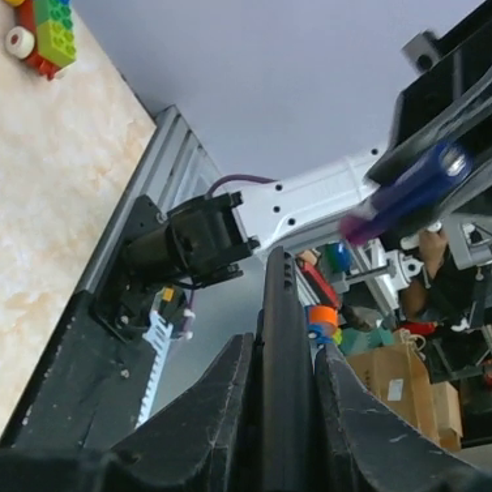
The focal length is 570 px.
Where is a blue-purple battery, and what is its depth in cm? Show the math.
Pixel: (440, 170)
Edges: (348, 241), (463, 151)
Apparent span = √((463 − 348)² + (241 − 151)²) = 146 px
Actual span ≈ 3.8 cm
Distance = focal length × actual span ÷ apparent span = 570 × 3.8 ÷ 146 = 14.8 cm
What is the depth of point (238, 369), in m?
0.122
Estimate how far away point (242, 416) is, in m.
0.104
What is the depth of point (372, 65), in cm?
77.2
